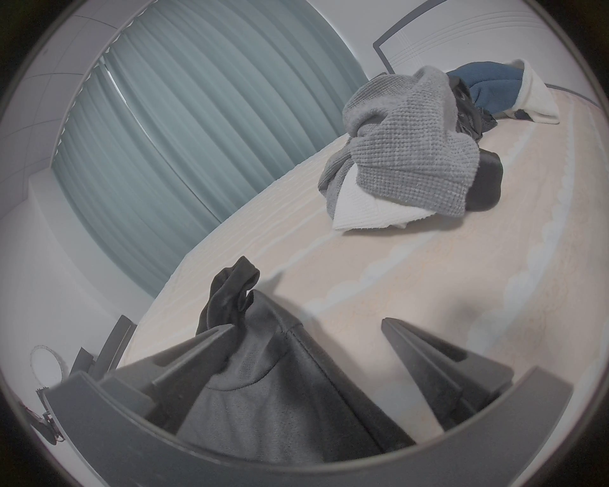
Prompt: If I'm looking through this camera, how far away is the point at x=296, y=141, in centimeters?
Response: 110.7cm

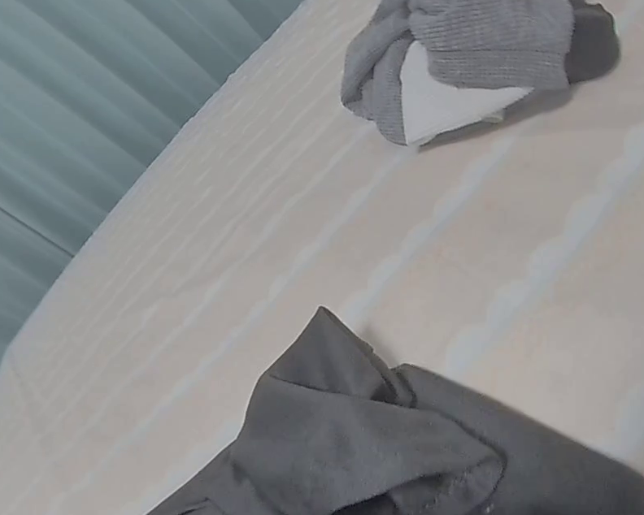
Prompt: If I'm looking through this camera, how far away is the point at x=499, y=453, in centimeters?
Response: 14.4cm

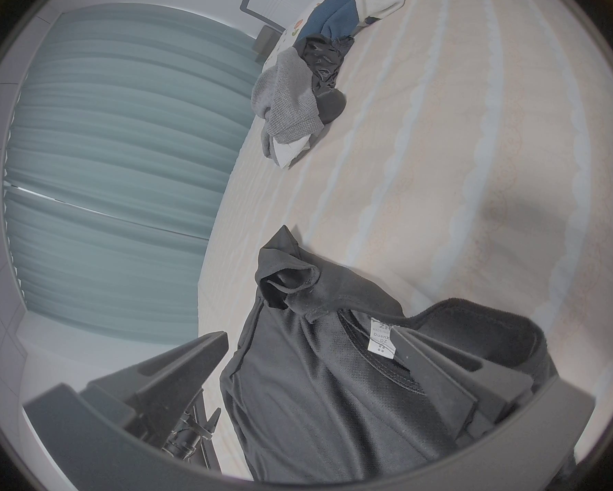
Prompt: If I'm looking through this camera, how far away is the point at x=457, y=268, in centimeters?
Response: 9.4cm

